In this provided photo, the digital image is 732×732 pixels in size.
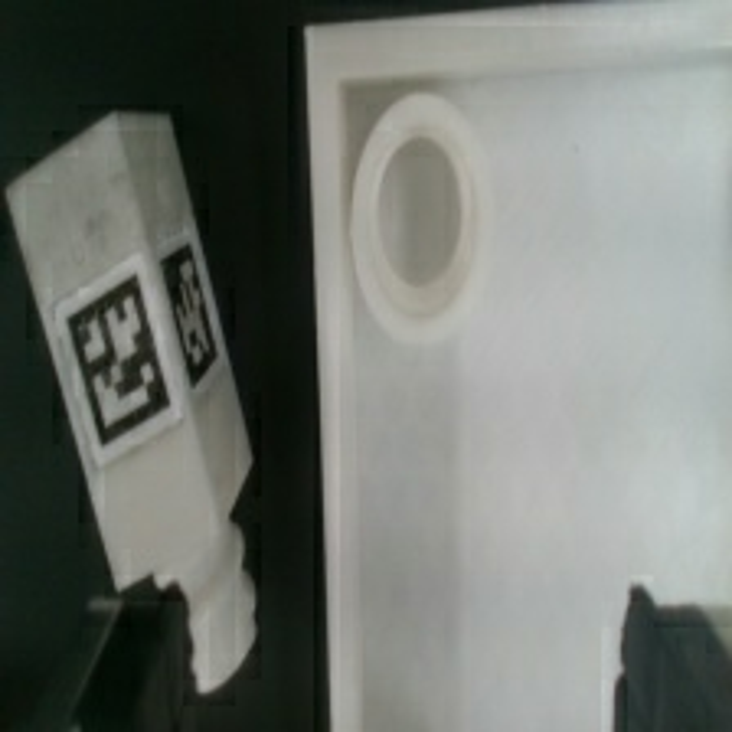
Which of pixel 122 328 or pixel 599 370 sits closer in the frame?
pixel 122 328

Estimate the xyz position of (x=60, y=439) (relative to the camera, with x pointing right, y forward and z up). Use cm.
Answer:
(-9.8, 16.4, -1.4)

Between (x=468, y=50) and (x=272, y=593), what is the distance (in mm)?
109

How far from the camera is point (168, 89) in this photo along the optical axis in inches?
5.79

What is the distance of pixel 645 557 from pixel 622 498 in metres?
0.013

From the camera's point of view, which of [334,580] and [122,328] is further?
[334,580]

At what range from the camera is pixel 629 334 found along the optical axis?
0.148 m

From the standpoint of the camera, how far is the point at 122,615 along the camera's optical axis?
7.6 cm

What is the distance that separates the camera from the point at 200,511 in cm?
13.2

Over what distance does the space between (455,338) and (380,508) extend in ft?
0.123

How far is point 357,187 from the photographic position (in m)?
0.121

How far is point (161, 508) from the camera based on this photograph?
0.132 m

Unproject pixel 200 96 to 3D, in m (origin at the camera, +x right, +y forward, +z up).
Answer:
(-0.048, 0.147, 0.042)

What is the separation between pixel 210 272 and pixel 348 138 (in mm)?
53

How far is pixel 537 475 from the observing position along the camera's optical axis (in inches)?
6.10

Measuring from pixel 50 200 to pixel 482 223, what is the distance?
10.5cm

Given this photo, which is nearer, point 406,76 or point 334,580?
point 406,76

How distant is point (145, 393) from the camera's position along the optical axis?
0.129 m

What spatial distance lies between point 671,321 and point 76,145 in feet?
0.520

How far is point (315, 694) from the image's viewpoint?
16.9 centimetres

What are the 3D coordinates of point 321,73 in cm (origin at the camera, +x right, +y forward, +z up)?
(-1.2, 12.1, 3.8)
